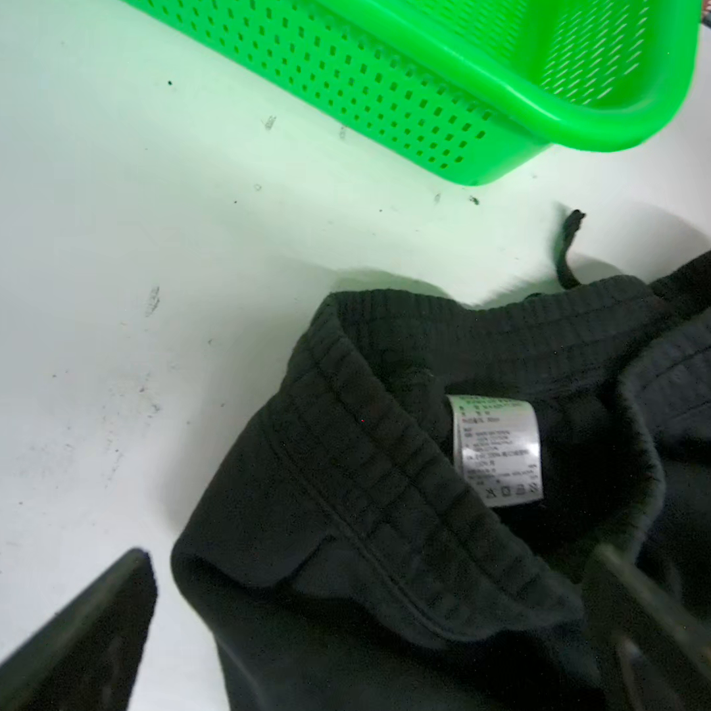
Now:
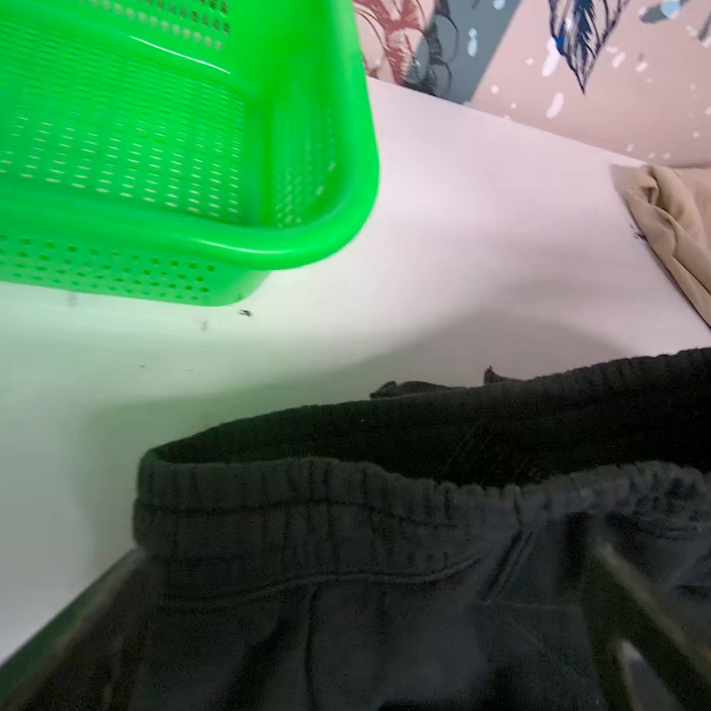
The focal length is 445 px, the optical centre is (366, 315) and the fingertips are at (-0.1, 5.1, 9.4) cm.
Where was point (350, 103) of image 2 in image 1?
[677, 1]
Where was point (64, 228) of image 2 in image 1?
[381, 30]
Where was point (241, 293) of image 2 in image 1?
[486, 176]
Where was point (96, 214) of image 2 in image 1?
[415, 22]
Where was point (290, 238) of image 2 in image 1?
[584, 117]
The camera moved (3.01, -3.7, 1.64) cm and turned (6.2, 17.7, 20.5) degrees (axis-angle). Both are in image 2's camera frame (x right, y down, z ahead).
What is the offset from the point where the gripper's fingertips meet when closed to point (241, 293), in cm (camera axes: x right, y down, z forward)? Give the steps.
Same point in image 1: (486, 176)
Lens distortion: small, but non-square pixels can throw off triangulation
Depth ≈ 23.2 cm
Right of the camera = (x - centre x) * depth / focal length = (241 - 366) * 23.2 / 445 = -6.5 cm
Down from the camera = (y - centre y) * depth / focal length = (293 - 315) * 23.2 / 445 = -1.1 cm
From the fingertips = (right, down, depth) - fingertips = (-6.5, -1.1, 23.2) - (-0.1, 5.1, 9.4) = (-6.4, -6.2, 13.8) cm
Would the fingertips close on that exact spot? no
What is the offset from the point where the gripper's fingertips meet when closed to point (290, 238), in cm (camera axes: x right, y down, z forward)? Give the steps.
Same point in image 1: (584, 117)
Lens distortion: small
Without the rotation = (584, 117) rotated by (-6.2, -17.7, -20.5) degrees = (365, 150)
Disparity in y = 150 - 238 = -88 px
Pixels from centre = 150 - 315 = -165 px
Depth = (focal length * move down - pixels from centre * move ahead) / disparity = (445 * (-3.7) - (-165) * 1.64) / (-88) = (-1646.5 - (-270.6)) / (-88) = -1375.9 / (-88) = 15.6 cm
Right of the camera = (x - centre x) * depth / focal length = (290 - 366) * 15.6 / 445 = -2.7 cm
Down from the camera = (y - centre y) * depth / focal length = (238 - 315) * 15.6 / 445 = -2.7 cm
From the fingertips = (right, down, depth) - fingertips = (-2.7, -2.7, 15.6) - (-0.1, 5.1, 9.4) = (-2.6, -7.8, 6.2) cm
Would the fingertips close on that exact spot? no
